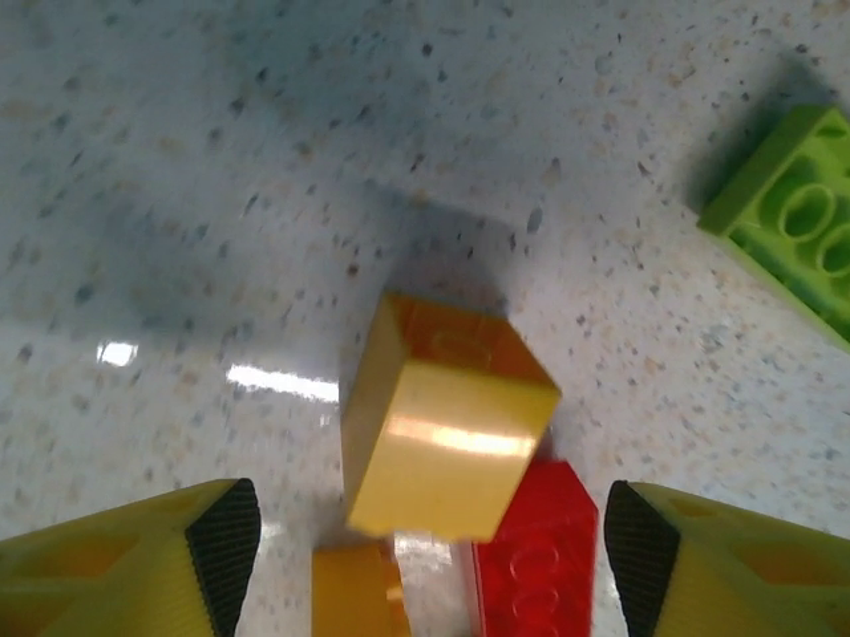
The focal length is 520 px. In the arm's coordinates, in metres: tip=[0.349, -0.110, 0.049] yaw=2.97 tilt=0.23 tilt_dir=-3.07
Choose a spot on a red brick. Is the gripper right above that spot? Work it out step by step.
Red brick: pixel (538, 558)
Spot straight below the gripper: (425, 486)
Gap right in the picture ≈ 0.030 m
Gap up in the picture ≈ -0.036 m
Picture right, in the arm's axes = (cos(yaw), sin(yaw)) = (cos(2.97), sin(2.97)) = (-0.985, 0.171)
Picture up, in the arm's axes = (-sin(yaw), cos(yaw)) = (-0.171, -0.985)
Move = gap right * picture right + gap up * picture up = 0.030 * (-0.985, 0.171) + (-0.036) * (-0.171, -0.985) = (-0.023, 0.041) m
New position = tip + move = (0.349, -0.110) + (-0.023, 0.041) = (0.326, -0.069) m
Distance to move = sqrt((-0.023)^2 + 0.041^2) = 0.047 m
Lined up (within 0.02 m)? 0.047 >= 0.02, so no
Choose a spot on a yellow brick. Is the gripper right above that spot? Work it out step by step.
Yellow brick: pixel (445, 431)
Spot straight below the gripper: (425, 486)
Gap right in the picture ≈ 0.004 m
Gap up in the picture ≈ 0.012 m
Picture right, in the arm's axes = (cos(yaw), sin(yaw)) = (cos(2.97), sin(2.97)) = (-0.985, 0.171)
Picture up, in the arm's axes = (-sin(yaw), cos(yaw)) = (-0.171, -0.985)
Move = gap right * picture right + gap up * picture up = 0.004 * (-0.985, 0.171) + 0.012 * (-0.171, -0.985) = (-0.006, -0.011) m
New position = tip + move = (0.349, -0.110) + (-0.006, -0.011) = (0.343, -0.121) m
Distance to move = sqrt((-0.006)^2 + (-0.011)^2) = 0.013 m
Lined up (within 0.02 m)? 0.013 < 0.02, so yes
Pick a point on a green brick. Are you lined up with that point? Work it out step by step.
Green brick: pixel (794, 212)
Spot straight below the gripper: (425, 486)
Gap right in the picture ≈ 0.089 m
Gap up in the picture ≈ 0.044 m
Picture right, in the arm's axes = (cos(yaw), sin(yaw)) = (cos(2.97), sin(2.97)) = (-0.985, 0.171)
Picture up, in the arm's axes = (-sin(yaw), cos(yaw)) = (-0.171, -0.985)
Move = gap right * picture right + gap up * picture up = 0.089 * (-0.985, 0.171) + 0.044 * (-0.171, -0.985) = (-0.095, -0.028) m
New position = tip + move = (0.349, -0.110) + (-0.095, -0.028) = (0.254, -0.138) m
Distance to move = sqrt((-0.095)^2 + (-0.028)^2) = 0.099 m
Lined up (within 0.02 m)? 0.099 >= 0.02, so no
